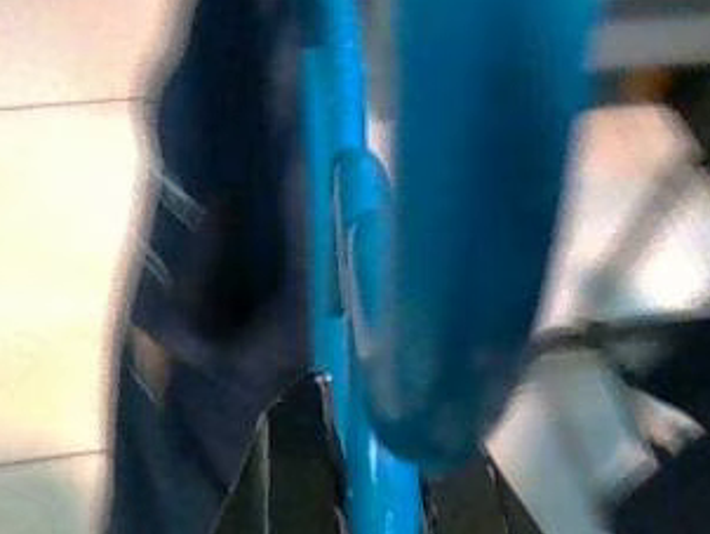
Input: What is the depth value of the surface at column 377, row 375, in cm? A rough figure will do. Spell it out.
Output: six centimetres
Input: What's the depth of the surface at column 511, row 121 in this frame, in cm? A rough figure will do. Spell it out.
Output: five centimetres
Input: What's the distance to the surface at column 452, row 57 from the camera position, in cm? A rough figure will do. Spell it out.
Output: five centimetres
